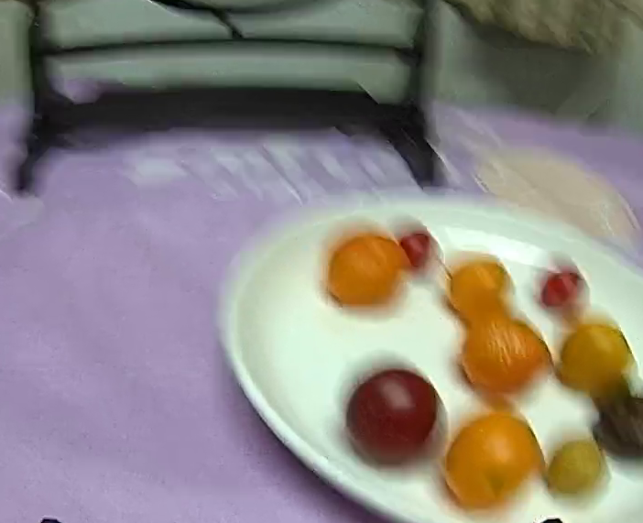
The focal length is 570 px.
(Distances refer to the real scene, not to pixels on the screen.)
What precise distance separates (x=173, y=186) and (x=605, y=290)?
1.018ft

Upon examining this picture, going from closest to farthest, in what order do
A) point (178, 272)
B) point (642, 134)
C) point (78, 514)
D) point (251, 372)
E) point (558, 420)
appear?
point (78, 514) < point (251, 372) < point (558, 420) < point (178, 272) < point (642, 134)

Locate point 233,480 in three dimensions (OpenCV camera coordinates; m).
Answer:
(-0.034, 0.083, 0.203)

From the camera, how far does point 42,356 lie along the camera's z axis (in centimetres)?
24.7

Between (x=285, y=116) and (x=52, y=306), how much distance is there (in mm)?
290

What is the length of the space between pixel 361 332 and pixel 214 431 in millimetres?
97

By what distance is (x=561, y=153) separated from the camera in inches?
22.09

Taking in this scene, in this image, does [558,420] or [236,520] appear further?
[558,420]

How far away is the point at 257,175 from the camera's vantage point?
0.438m

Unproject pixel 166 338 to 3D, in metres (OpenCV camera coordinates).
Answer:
(-0.077, 0.037, 0.269)

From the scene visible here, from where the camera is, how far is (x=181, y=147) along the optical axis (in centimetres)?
48.8

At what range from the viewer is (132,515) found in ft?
0.600

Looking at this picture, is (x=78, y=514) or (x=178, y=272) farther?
(x=178, y=272)

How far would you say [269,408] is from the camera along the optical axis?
0.196m

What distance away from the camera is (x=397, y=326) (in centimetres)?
29.4

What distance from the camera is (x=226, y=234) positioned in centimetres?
35.9

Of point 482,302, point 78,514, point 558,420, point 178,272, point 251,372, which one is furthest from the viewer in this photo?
point 178,272

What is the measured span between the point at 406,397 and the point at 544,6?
914mm

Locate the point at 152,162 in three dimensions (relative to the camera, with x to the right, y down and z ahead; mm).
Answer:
(-140, -87, 458)

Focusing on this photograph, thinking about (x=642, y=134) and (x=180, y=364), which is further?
(x=642, y=134)

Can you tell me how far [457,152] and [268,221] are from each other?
252 millimetres

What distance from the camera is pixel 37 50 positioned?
418mm

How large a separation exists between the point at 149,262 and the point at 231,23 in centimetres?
24.6
